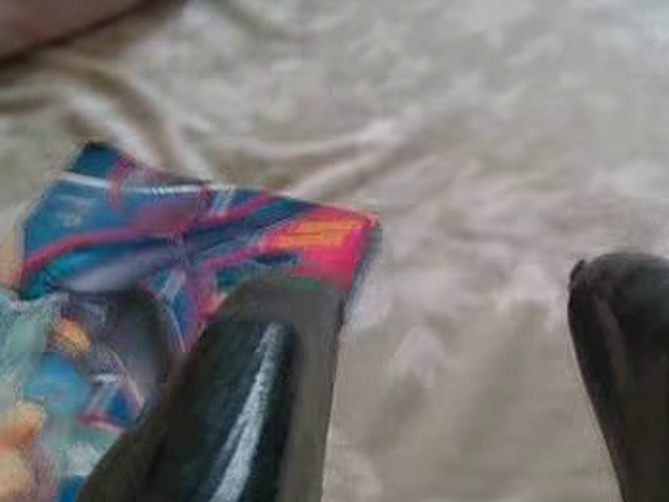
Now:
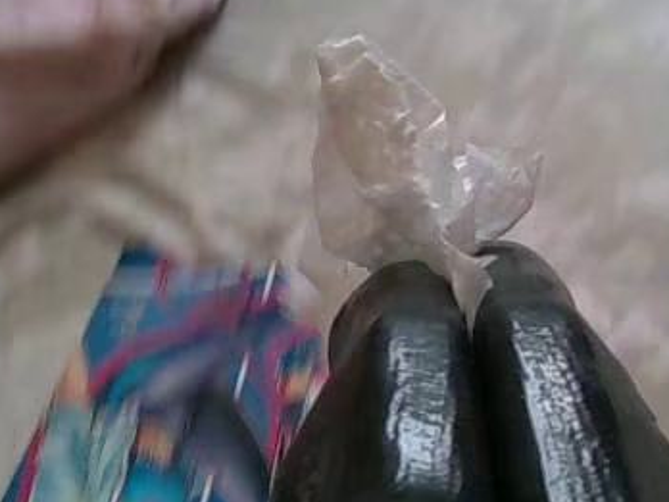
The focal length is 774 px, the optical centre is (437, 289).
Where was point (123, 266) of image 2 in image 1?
[82, 164]
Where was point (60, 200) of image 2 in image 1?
[38, 93]
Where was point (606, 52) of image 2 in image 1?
[613, 44]
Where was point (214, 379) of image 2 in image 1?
[148, 282]
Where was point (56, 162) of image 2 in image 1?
[43, 57]
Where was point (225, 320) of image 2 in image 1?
[172, 229]
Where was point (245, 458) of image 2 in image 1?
[157, 362]
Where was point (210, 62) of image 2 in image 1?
out of view
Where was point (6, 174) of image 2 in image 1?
out of view
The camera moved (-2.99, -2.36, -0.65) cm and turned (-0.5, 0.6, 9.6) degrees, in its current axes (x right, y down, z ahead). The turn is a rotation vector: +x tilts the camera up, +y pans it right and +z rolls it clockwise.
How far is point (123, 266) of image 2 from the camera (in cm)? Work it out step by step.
In image 1: (82, 164)
Lens distortion: small
Corrected for the turn = (82, 164) rotated by (0.5, -0.6, -9.6) degrees = (55, 218)
Shift in x = 55 - 123 = -68 px
Pixels from centre = 55 - 437 = -382 px
Depth = (focal length * move right - pixels from centre * move ahead) / shift = (774 * (-2.99) - (-382) * (-0.65)) / (-68) = (-2314.26 - 248.3) / (-68) = -2562.56 / (-68) = 37.7 cm
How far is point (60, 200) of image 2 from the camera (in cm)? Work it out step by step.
In image 1: (38, 93)
Lens distortion: small
Corrected for the turn = (38, 93) rotated by (0.5, -0.6, -9.6) degrees = (-1, 155)
Shift in x = -1 - 60 = -61 px
Pixels from centre = -1 - 437 = -438 px
Depth = (focal length * move right - pixels from centre * move ahead) / shift = (774 * (-2.99) - (-438) * (-0.65)) / (-61) = (-2314.26 - 284.7) / (-61) = -2598.96 / (-61) = 42.6 cm
